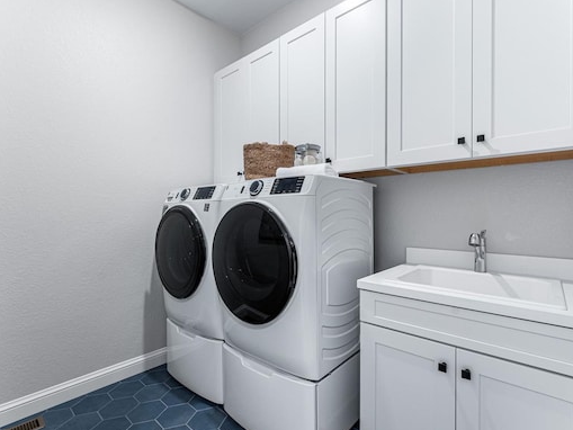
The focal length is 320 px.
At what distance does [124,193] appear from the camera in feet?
7.54

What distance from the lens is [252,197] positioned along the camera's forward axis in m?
1.63

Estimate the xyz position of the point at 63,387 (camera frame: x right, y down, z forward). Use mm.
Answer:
(-1354, 1058, 2019)

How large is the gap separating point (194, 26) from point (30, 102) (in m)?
1.38

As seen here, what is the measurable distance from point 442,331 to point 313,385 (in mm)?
612

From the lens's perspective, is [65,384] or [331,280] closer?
[331,280]

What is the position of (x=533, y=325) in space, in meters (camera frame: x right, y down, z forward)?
(0.80, 0.36, 0.99)

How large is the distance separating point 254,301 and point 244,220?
1.34ft

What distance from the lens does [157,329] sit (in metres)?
2.47

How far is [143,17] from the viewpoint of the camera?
2.39 metres

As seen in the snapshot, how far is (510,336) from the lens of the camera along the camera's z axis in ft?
3.39

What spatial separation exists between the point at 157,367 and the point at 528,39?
2916mm

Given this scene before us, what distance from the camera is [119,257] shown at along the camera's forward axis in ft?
7.48

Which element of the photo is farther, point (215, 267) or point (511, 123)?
point (215, 267)

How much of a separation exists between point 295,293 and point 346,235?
0.42m

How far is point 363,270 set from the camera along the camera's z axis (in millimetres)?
1755

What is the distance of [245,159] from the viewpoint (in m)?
1.96

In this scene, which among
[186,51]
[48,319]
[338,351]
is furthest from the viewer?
[186,51]

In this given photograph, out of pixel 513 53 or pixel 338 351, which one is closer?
pixel 513 53

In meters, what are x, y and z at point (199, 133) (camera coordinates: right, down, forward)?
(-0.72, -0.68, 2.72)

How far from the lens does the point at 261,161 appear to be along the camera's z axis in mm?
1915

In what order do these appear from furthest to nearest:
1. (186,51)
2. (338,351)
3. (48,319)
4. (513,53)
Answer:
1. (186,51)
2. (48,319)
3. (338,351)
4. (513,53)

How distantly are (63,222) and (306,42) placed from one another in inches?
74.0
